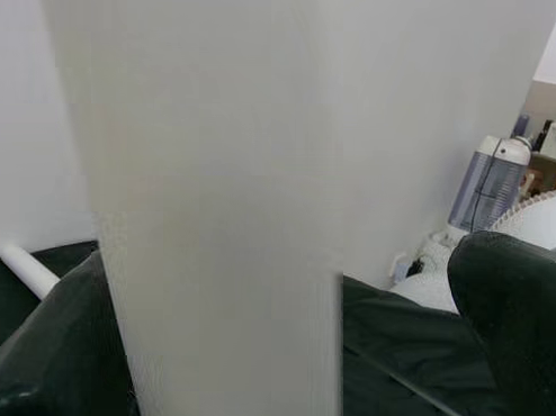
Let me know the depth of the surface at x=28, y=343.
5.9 centimetres.
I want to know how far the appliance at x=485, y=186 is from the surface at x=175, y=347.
135.0 centimetres.
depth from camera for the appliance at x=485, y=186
127.5 centimetres.
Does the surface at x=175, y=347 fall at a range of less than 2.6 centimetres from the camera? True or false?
False.
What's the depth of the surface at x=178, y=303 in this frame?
6.1 centimetres.
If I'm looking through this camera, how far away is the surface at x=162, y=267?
6.0 centimetres.
